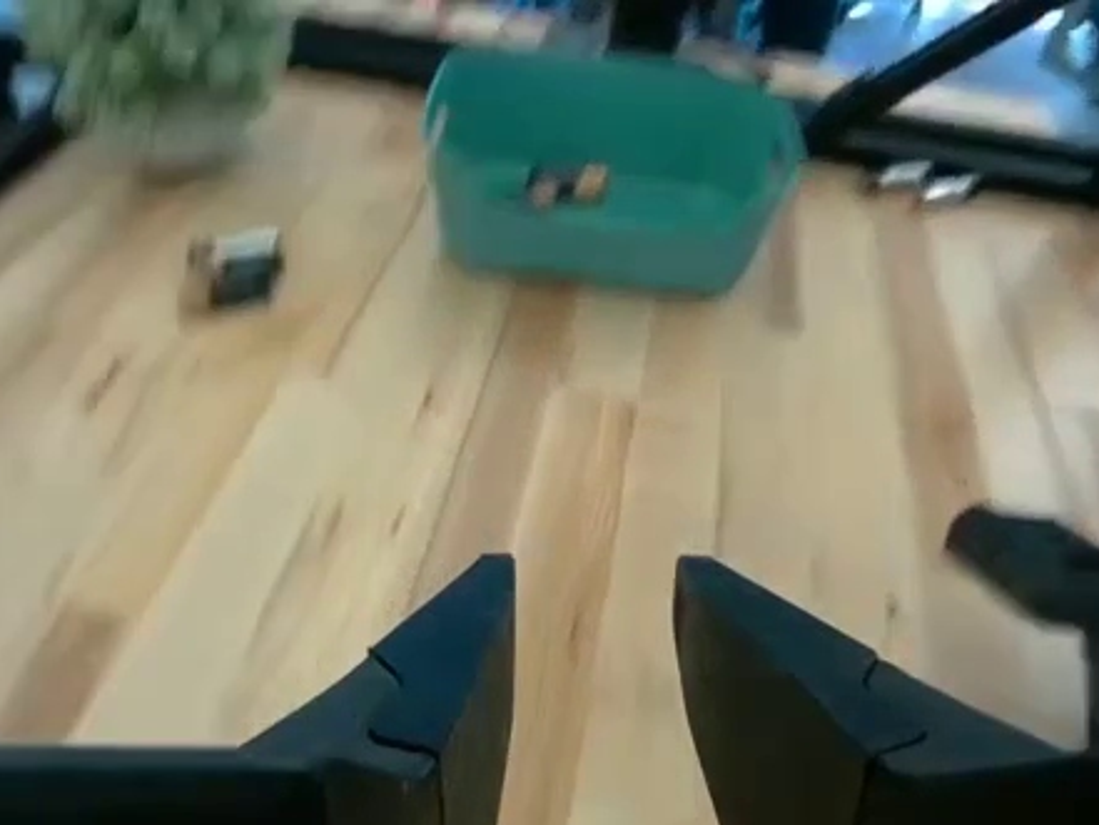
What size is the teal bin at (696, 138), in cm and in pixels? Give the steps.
True size ≈ 19.0 cm
Edges: (431, 156), (794, 185)
Apparent size = √((794 − 431)² + (185 − 156)²) = 364 px
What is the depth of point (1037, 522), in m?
0.258
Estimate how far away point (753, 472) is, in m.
0.388
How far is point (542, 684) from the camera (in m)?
0.305
